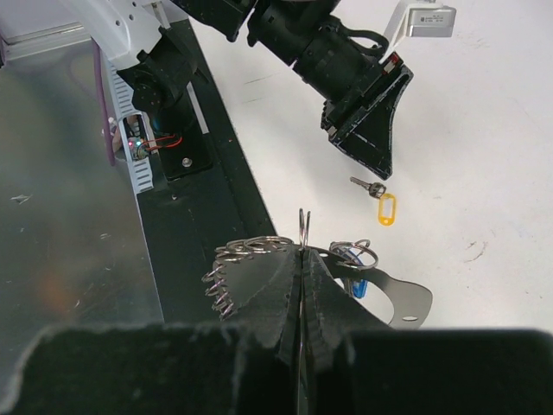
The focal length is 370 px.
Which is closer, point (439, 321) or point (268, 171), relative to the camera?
point (439, 321)

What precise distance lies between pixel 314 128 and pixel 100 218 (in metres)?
0.34

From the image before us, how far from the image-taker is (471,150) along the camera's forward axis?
1.777 ft

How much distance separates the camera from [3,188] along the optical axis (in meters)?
0.56

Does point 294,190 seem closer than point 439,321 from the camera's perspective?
No

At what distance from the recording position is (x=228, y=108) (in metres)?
0.61

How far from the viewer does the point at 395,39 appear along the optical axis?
0.34m

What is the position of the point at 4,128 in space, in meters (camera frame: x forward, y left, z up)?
(0.617, 0.426, 0.124)

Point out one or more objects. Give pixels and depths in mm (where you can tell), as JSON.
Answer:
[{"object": "yellow-tagged key", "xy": [385, 209], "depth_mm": 504}, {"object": "blue tag", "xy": [359, 286]}, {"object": "keyring", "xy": [305, 225]}]

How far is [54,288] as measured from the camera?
1.600 feet

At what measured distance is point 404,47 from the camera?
2.138ft

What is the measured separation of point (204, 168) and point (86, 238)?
0.596 feet

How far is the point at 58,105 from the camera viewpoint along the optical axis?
0.64 metres

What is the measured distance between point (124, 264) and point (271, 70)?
1.280 ft

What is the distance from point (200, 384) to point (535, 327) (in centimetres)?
51.8

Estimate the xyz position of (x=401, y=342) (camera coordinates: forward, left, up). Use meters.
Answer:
(0.031, -0.011, -0.012)

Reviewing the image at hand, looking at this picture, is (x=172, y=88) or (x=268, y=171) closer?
(x=172, y=88)

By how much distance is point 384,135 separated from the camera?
0.37 meters
